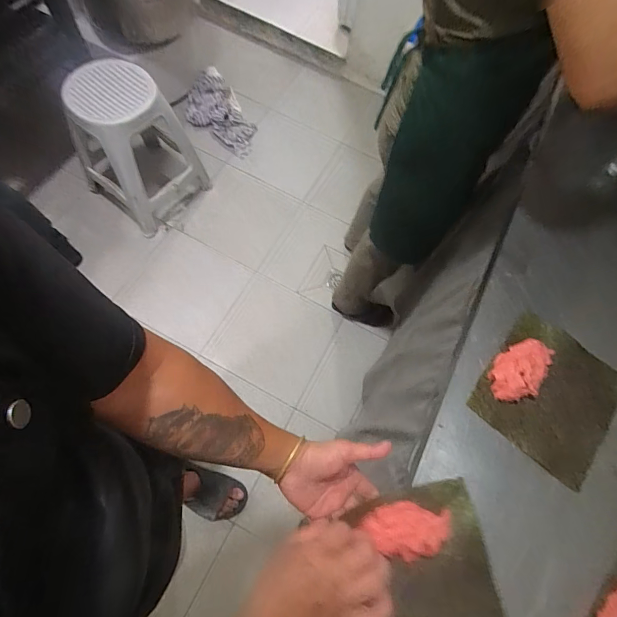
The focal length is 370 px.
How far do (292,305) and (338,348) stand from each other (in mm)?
243

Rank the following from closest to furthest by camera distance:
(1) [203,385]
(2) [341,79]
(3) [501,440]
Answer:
(1) [203,385] < (3) [501,440] < (2) [341,79]

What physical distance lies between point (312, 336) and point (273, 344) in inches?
5.89

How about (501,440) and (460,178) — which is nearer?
(501,440)

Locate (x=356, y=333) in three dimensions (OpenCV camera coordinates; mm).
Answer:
(182, 93, 1404)

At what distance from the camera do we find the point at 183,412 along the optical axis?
369 mm

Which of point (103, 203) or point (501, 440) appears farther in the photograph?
point (103, 203)

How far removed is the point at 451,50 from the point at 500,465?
2.070 ft

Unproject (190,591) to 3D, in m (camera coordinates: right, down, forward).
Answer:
(-0.348, 0.833, 1.088)

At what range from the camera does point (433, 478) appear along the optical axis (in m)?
0.494

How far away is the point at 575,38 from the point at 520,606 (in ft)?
2.257

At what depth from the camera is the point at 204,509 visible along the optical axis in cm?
111.3

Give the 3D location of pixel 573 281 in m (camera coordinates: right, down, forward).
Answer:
(0.512, -0.051, 0.715)

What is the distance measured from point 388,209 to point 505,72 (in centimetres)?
34.9

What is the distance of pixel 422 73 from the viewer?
63.9 centimetres

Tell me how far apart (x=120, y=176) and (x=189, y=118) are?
0.538 meters

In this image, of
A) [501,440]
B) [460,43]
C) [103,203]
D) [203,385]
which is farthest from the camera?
[103,203]

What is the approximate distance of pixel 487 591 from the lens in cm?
45.0

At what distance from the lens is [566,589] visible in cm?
47.0

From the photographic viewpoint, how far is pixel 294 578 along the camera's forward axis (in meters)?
0.360

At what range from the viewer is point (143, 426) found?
0.353m

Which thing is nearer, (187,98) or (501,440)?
(501,440)

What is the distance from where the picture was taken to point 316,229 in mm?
1589
